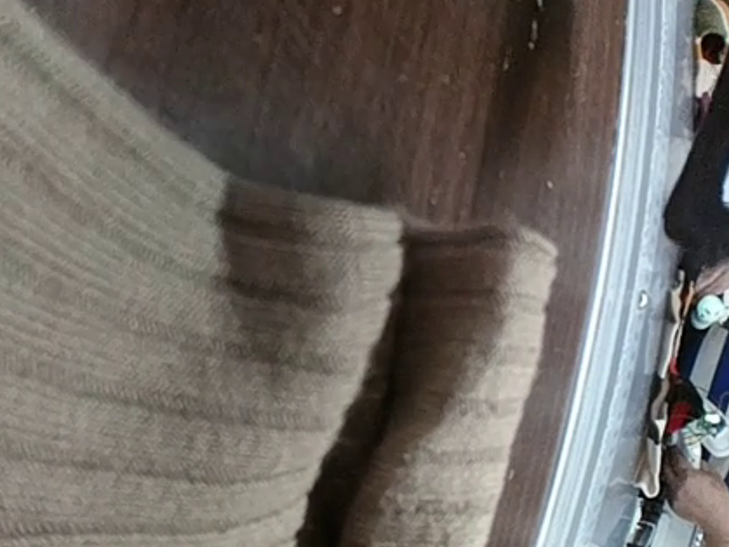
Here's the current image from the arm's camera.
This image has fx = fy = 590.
1. distance from camera to the surface at (554, 37)? Report lengths in inches.
As far as I can tell, the surface at (554, 37) is 5.6 inches from the camera.
2. distance from camera to the surface at (642, 330)? Report lengths in inches.
In this image, the depth of the surface at (642, 330) is roughly 12.8 inches.
3. Could you check if the surface at (564, 86) is closer to the camera than 10 inches?
Yep.
4. I want to know how far the surface at (630, 248) is from the camera. Report lengths in inches.
From where the picture was taken, the surface at (630, 248) is about 10.4 inches away.
5. Which sits closer to the camera, the surface at (333, 290) or the surface at (423, 204), in this frame?
Between the surface at (333, 290) and the surface at (423, 204), the one that comes first in depth is the surface at (333, 290).
6. what is distance of the surface at (665, 20) to the camera
Report lengths in inches.
The surface at (665, 20) is at a depth of 11.3 inches.
